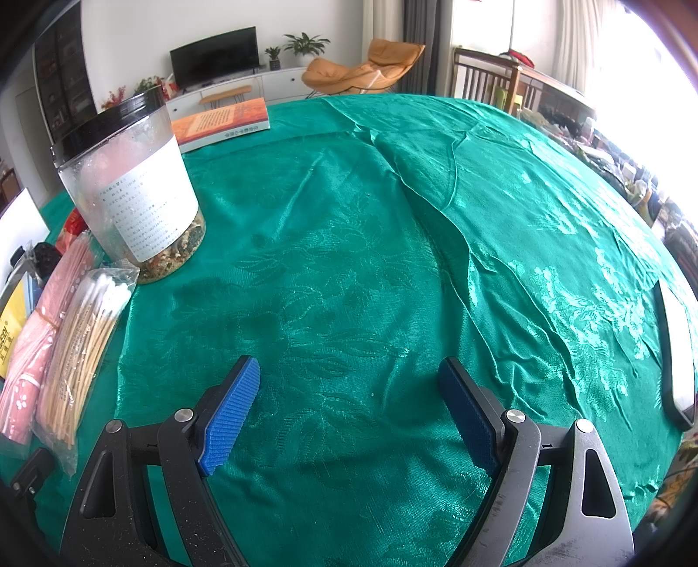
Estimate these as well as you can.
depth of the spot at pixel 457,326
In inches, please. 5.1 inches.
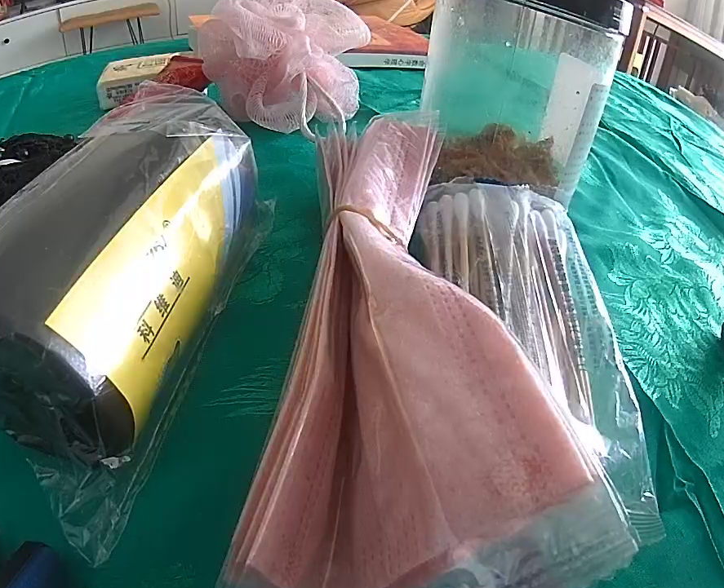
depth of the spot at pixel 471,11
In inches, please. 7.0 inches.
